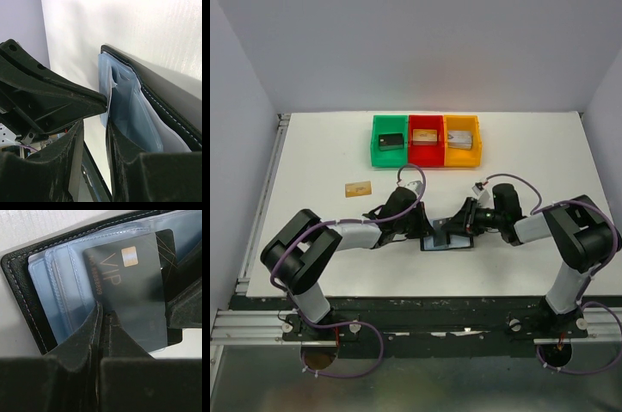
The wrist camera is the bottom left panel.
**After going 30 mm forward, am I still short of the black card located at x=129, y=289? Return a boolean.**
False

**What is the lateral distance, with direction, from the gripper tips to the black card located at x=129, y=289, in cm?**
Looks like 1.3 cm to the right.

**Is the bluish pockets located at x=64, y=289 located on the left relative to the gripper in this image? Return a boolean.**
True

